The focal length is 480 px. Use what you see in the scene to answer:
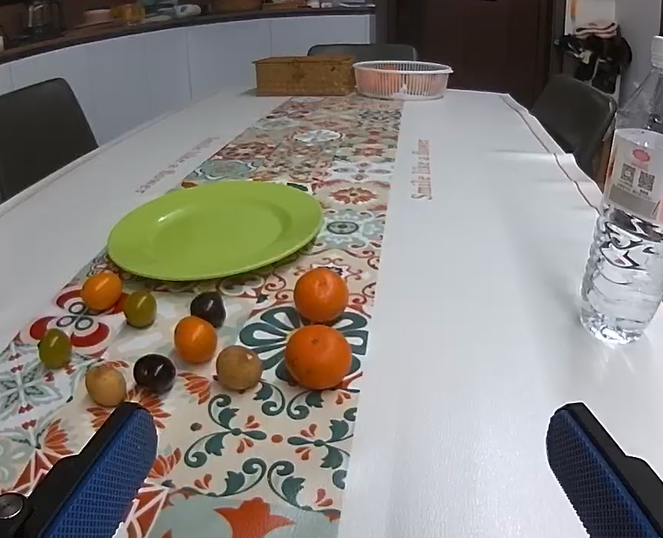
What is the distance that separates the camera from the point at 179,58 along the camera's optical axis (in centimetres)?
196.6

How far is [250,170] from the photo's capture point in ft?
2.15

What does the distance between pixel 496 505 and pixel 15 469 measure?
275mm

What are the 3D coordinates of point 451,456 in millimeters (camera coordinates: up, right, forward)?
(-103, 65, 241)

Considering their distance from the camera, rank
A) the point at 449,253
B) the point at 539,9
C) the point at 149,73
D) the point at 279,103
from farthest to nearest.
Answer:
1. the point at 539,9
2. the point at 149,73
3. the point at 279,103
4. the point at 449,253

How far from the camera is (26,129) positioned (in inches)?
41.62

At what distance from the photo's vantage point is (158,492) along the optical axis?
222mm

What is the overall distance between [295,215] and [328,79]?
0.80m

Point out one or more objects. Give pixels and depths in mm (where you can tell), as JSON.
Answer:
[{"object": "water bottle", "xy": [643, 195]}, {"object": "empty green plate", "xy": [214, 231], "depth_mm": 479}]

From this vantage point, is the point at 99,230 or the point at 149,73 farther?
the point at 149,73

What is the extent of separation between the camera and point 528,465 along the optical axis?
0.755ft

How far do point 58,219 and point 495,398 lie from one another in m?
0.55

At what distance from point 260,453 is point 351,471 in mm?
52

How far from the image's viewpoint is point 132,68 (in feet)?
5.32

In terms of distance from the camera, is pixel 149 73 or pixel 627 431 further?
pixel 149 73

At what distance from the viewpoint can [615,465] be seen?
0.247 feet

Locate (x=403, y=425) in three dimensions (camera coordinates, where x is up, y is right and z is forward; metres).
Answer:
(-0.091, 0.041, 0.263)

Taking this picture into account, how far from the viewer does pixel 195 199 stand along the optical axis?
0.53 meters
